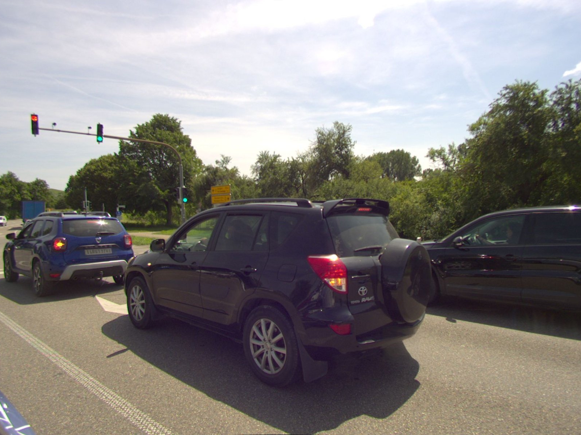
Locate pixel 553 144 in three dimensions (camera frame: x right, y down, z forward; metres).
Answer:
(9.78, -2.65, 13.74)

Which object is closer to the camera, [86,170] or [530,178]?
[530,178]

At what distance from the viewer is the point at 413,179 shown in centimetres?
2222

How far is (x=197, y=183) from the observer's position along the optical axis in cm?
3701

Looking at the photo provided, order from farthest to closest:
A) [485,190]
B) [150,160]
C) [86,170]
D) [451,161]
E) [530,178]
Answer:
[86,170] > [150,160] > [451,161] > [485,190] > [530,178]

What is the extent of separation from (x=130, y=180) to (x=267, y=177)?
2190 centimetres

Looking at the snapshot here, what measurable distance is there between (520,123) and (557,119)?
1321 mm

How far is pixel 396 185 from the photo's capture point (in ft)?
69.5

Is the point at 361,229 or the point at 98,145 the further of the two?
the point at 98,145

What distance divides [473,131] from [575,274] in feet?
51.5

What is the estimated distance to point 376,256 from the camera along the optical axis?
125 inches

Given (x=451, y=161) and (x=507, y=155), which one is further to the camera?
(x=451, y=161)

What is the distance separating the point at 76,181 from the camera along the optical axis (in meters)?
49.1

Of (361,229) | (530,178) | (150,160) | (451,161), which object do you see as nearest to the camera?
(361,229)

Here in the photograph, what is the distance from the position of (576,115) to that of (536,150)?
171 cm

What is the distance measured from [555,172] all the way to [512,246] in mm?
14330

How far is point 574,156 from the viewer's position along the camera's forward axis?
518 inches

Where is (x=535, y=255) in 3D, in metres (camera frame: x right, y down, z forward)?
(3.37, 0.50, 5.10)

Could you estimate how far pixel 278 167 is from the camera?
1245 inches

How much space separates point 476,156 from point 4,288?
1702 centimetres

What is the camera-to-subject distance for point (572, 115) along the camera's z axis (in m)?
13.7

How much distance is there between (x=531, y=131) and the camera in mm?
14696

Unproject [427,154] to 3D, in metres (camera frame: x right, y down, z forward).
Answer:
(7.24, -3.25, 19.43)
